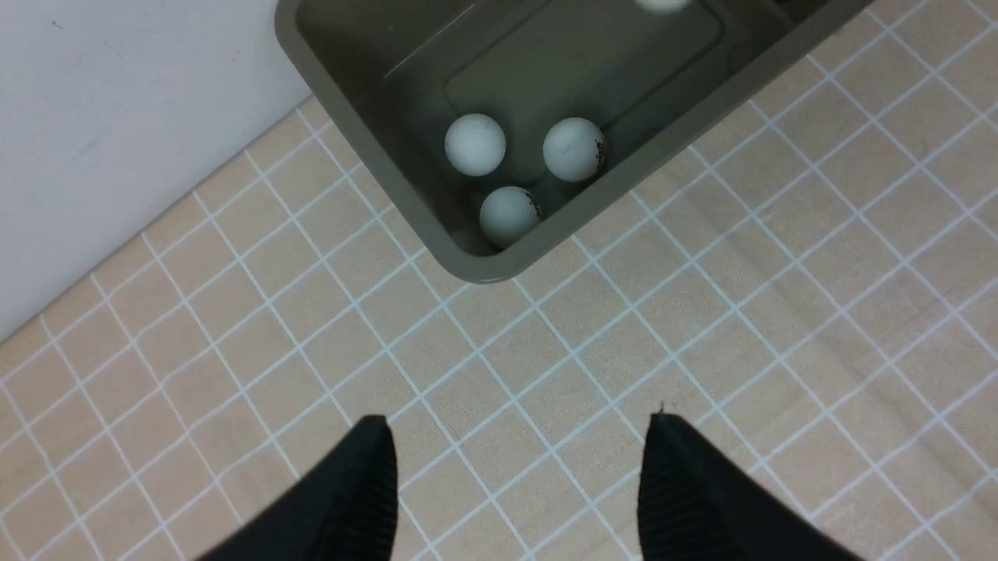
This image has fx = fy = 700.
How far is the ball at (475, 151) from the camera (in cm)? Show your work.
True size ≈ 3.9 cm
Edge pixels: (475, 114), (475, 176)
Size in pixels = 176 - 114 = 62 px
Distance from the camera = focal length · true size / size in pixels = 700 · 3.9 / 62 = 44.0 cm
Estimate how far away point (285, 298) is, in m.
0.485
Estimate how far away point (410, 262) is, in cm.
47.5
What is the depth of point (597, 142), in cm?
43.8
